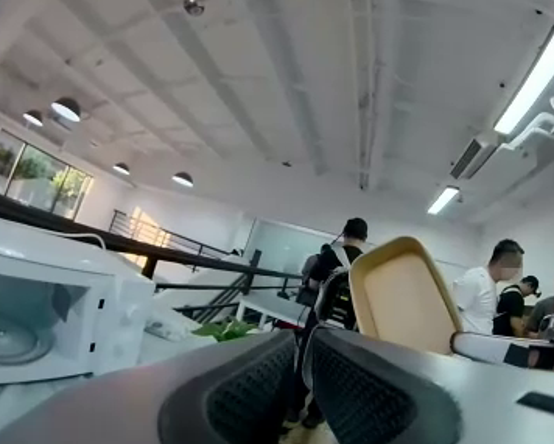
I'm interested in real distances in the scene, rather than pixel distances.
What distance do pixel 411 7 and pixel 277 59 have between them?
180.2 centimetres

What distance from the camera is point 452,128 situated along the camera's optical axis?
2617 millimetres

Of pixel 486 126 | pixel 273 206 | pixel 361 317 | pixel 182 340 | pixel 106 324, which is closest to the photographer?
pixel 361 317

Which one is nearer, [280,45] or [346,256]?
[346,256]

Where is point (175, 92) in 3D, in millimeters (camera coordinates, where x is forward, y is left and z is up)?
(4553, 2257, 2769)

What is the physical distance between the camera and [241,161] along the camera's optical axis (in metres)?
6.573

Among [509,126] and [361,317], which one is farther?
[509,126]

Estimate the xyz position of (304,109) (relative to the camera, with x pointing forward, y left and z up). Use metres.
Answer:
(3.841, -0.451, 1.970)

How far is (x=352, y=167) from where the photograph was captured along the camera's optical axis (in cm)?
520.8

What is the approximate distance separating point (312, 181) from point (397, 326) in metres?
5.844

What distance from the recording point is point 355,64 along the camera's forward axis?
224.8 centimetres

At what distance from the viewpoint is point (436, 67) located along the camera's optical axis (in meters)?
1.927

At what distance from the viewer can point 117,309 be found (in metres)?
0.461

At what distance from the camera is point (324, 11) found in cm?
197.1

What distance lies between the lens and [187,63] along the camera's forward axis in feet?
11.514

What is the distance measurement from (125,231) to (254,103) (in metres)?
5.444

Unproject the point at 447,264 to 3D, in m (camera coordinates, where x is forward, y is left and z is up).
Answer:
(4.414, -3.779, -0.974)

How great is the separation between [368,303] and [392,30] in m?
2.538

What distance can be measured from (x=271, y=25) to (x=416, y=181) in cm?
397.1

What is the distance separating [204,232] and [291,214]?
2553 mm

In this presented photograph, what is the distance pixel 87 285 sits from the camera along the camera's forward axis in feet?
1.361

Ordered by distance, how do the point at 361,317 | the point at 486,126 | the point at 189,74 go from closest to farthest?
the point at 361,317 < the point at 486,126 < the point at 189,74
